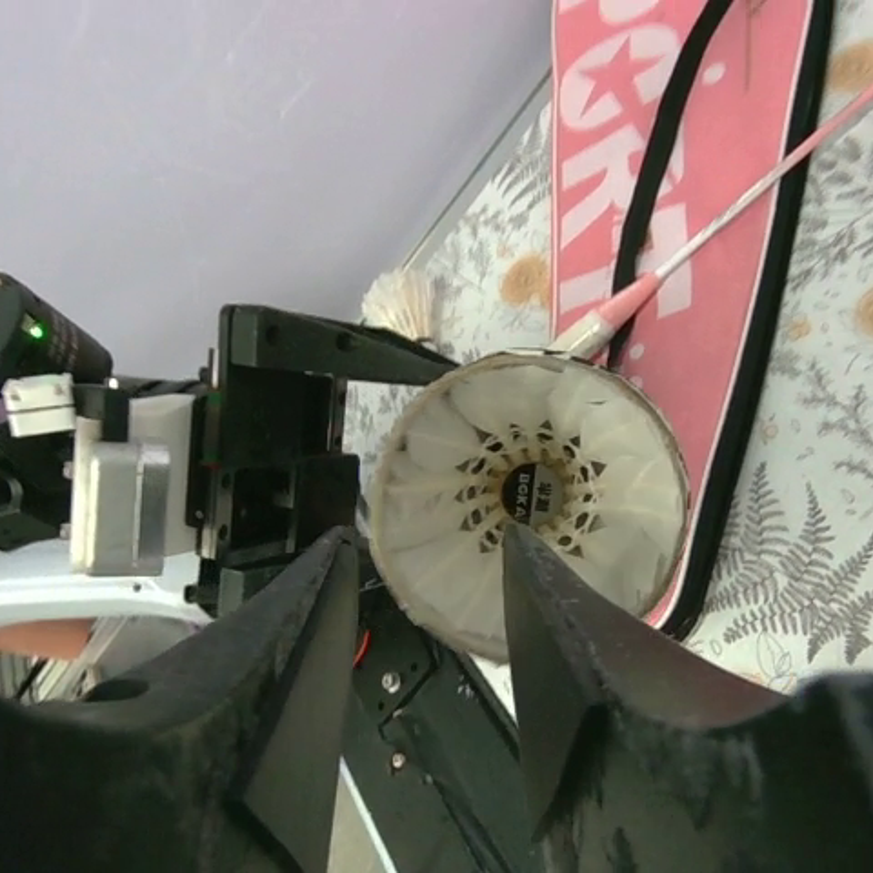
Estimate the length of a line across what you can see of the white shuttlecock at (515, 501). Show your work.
Physical size ≈ 6.7 cm
Endpoints: (372, 548), (676, 450)
Size in pixels = √((676 - 372)² + (548 - 450)²) = 319 px
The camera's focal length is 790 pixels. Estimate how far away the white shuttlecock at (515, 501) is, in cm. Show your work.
Distance = focal length · physical size / size in pixels = 790 · 6.7 / 319 = 16.6 cm
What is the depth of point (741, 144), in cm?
52.6
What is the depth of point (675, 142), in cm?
56.3
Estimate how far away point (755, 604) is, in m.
0.434
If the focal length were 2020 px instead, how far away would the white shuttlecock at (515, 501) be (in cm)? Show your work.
Distance = focal length · physical size / size in pixels = 2020 · 6.7 / 319 = 42.4 cm
